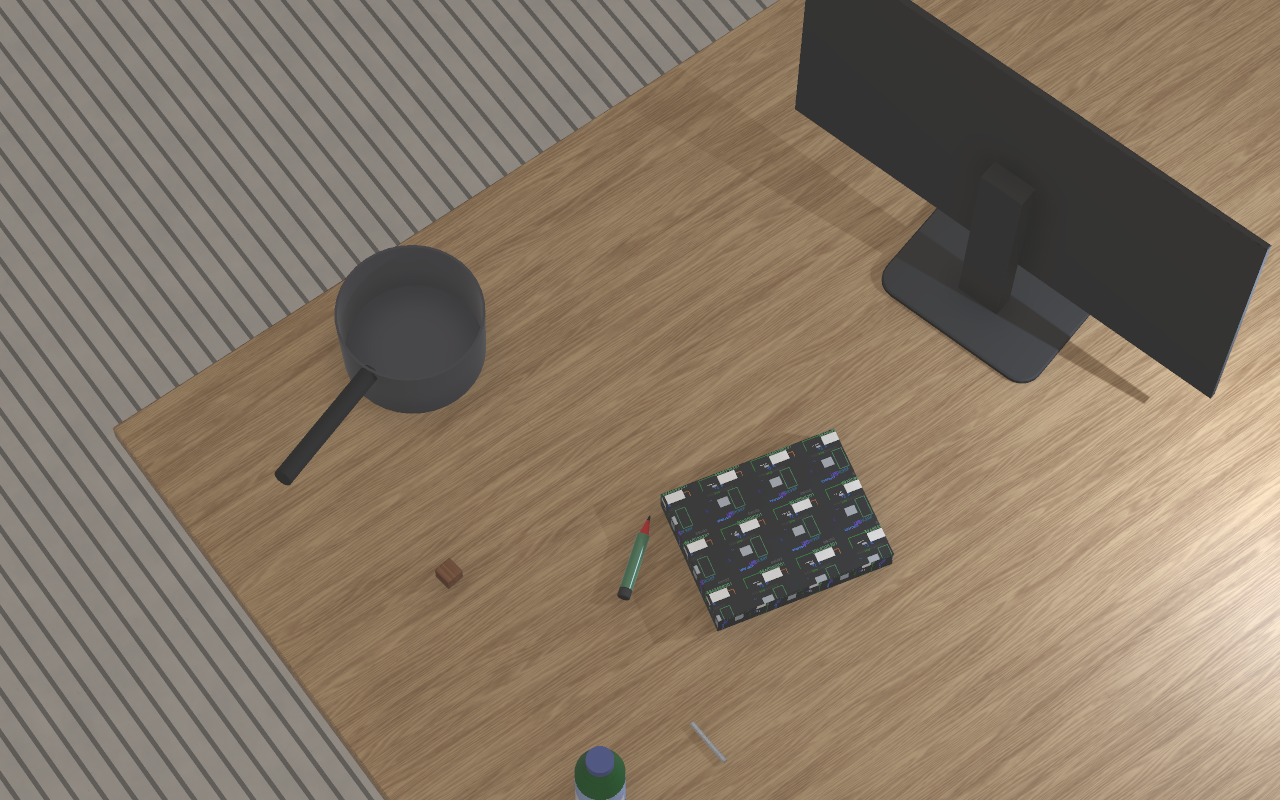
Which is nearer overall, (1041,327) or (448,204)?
(1041,327)

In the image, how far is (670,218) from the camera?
3.980 metres

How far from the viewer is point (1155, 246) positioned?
11.817 ft

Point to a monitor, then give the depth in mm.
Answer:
(1022, 202), 3675 mm

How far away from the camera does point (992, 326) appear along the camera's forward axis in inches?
154.04

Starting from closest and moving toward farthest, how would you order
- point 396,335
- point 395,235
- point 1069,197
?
point 1069,197
point 396,335
point 395,235

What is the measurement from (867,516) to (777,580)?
5.02 inches

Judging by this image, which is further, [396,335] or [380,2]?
[380,2]

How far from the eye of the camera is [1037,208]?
3715 millimetres

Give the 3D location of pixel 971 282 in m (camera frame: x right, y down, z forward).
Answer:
(0.380, -0.135, 3.899)

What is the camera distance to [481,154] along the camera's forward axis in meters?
4.920

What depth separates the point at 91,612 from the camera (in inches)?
181.96

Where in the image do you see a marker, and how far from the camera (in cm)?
(634, 562), 378.3 cm

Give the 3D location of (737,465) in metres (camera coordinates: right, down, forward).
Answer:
(0.109, 0.074, 3.814)

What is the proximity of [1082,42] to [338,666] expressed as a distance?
3.858ft

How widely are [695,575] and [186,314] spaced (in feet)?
4.245

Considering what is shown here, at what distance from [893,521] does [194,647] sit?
3.933 ft

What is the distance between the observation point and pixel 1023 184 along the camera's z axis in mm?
3684

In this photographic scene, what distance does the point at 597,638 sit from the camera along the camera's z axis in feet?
12.338
